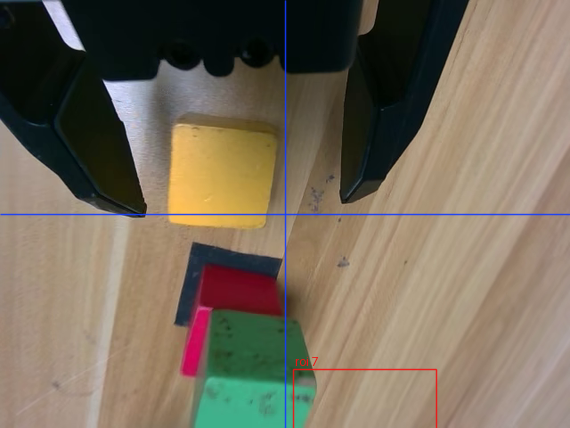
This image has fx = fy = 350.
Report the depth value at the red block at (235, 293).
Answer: approximately 6.7 inches
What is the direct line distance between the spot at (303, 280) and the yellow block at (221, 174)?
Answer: approximately 3.6 inches
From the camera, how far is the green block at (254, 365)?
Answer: approximately 5.0 inches
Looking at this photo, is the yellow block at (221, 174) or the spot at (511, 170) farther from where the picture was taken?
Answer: the spot at (511, 170)
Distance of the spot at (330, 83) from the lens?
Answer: approximately 6.4 inches
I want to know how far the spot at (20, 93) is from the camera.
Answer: approximately 2.8 inches
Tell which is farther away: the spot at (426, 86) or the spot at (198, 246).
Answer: the spot at (198, 246)
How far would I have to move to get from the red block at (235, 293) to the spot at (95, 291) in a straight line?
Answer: approximately 3.1 inches
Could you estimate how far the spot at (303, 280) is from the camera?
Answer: approximately 7.9 inches
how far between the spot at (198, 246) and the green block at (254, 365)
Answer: approximately 3.0 inches
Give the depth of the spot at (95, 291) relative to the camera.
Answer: approximately 7.3 inches
